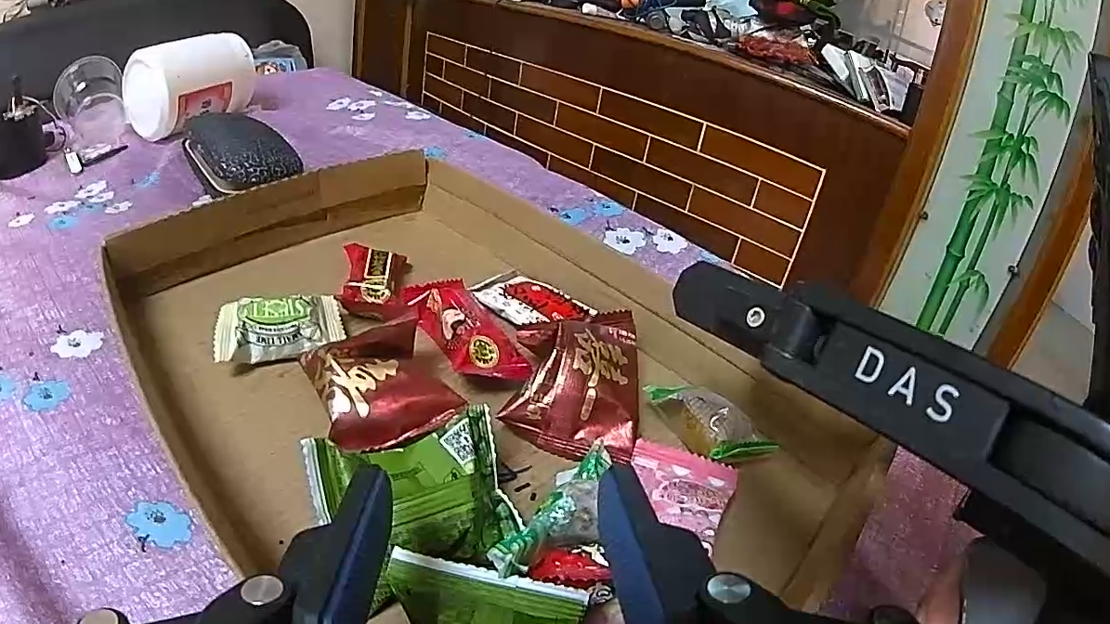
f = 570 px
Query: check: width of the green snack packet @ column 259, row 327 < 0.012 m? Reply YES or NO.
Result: NO.
